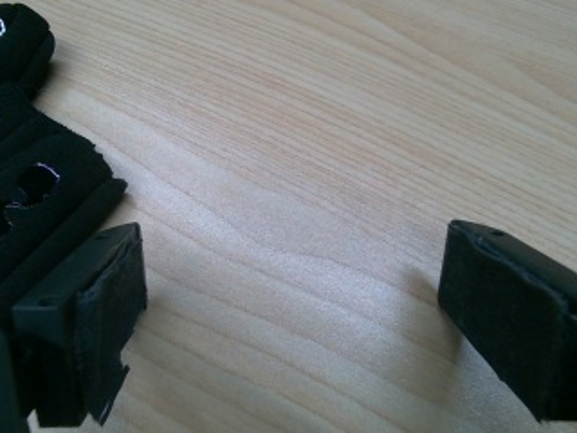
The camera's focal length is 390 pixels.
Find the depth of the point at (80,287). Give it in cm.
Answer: 6 cm from the camera.
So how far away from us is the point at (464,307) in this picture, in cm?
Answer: It's 8 cm away.
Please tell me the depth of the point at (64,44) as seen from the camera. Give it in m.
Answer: 0.15 m or so.
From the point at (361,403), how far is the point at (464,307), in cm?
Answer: Around 3 cm.
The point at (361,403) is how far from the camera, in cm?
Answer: I'd say 10 cm.
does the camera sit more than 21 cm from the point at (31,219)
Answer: no
